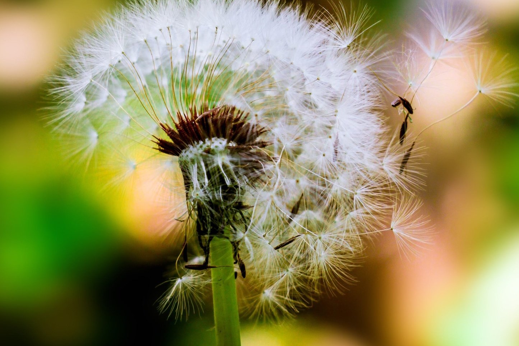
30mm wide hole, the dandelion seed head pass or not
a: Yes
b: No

b

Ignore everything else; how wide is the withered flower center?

13mm

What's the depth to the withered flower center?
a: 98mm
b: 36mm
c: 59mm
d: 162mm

c

